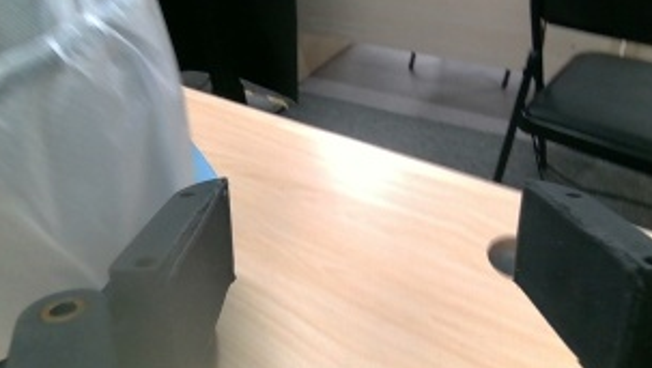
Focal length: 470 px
Please compare point x=498, y=125 and point x=420, y=298 and say which is nearer to the camera.
point x=420, y=298
Please compare point x=379, y=343 and point x=22, y=162 and say which is nearer to the camera.
point x=22, y=162
Please compare point x=315, y=112 and point x=635, y=153 and say which is nearer to the camera.
point x=635, y=153
